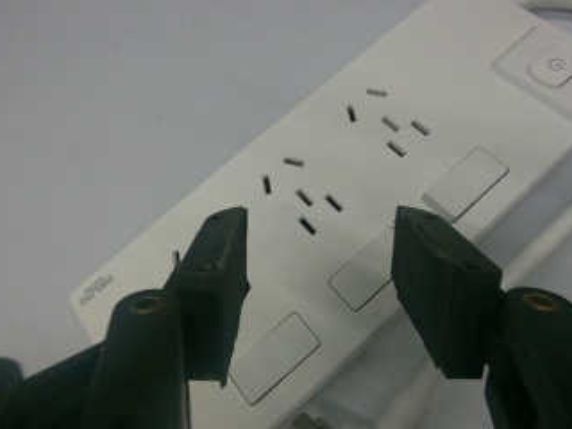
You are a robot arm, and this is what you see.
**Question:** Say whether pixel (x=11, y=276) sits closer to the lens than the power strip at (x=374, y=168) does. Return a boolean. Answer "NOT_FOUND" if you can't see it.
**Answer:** false

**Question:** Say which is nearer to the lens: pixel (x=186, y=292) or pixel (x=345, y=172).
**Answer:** pixel (x=186, y=292)

